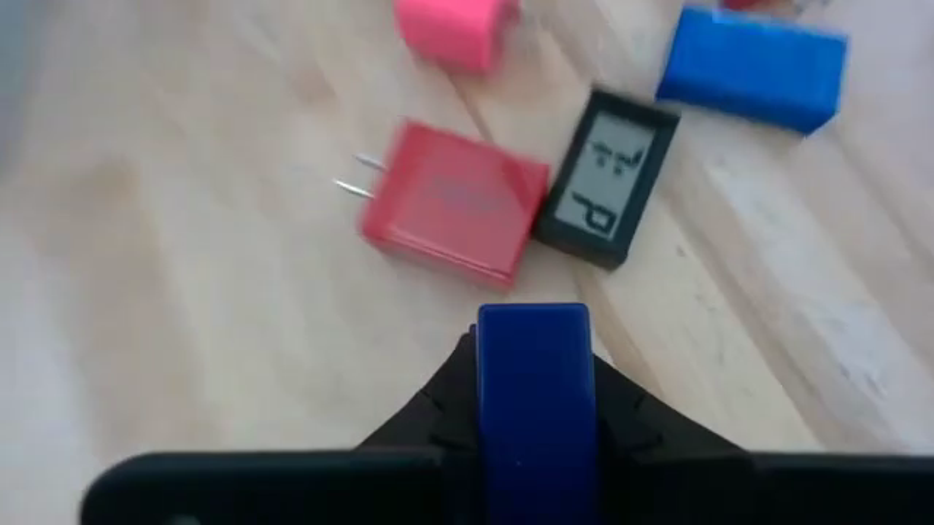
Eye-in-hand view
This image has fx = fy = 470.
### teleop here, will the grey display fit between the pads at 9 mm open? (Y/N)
N

